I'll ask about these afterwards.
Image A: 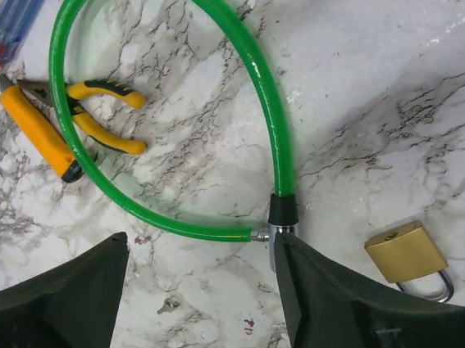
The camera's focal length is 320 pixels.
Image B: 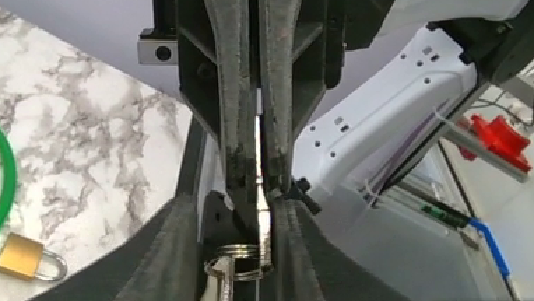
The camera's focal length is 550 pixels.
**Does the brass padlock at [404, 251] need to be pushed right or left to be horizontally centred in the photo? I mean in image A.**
left

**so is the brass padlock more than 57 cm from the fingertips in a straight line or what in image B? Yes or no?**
no

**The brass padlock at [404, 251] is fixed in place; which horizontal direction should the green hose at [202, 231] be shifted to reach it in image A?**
right

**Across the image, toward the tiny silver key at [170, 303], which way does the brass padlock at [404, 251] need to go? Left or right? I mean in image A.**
left

